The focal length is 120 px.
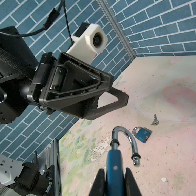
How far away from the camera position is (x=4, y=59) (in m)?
0.175

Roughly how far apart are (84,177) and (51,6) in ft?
2.395

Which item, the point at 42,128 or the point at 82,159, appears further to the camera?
the point at 42,128

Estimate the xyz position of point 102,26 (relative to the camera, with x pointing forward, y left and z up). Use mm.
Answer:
(728, -32, 387)

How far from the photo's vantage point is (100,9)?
0.702 m

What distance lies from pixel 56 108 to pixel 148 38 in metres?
0.626

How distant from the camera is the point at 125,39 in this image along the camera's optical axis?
30.18 inches

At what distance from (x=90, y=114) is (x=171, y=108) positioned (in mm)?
303

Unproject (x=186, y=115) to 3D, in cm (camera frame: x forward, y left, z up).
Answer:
(30.5, -24.8, -4.6)

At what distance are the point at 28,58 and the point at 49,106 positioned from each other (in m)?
0.095

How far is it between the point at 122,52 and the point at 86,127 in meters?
0.520

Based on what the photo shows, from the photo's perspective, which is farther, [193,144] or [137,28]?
[137,28]

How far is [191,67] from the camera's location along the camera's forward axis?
40.2 centimetres

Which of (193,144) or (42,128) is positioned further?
(42,128)

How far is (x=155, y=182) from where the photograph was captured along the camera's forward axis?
0.838 ft

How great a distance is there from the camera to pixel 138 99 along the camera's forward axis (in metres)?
0.489

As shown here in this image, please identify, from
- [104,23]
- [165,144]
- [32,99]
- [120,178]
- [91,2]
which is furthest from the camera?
[104,23]

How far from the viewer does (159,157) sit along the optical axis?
0.937 ft

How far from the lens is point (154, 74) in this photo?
1.713ft

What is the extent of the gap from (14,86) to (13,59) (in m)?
0.057

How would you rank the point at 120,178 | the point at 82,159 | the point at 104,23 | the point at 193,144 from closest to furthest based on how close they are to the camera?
the point at 120,178
the point at 193,144
the point at 82,159
the point at 104,23

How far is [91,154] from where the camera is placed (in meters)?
0.471

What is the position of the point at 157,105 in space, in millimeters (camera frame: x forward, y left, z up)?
(400, -214, -24)
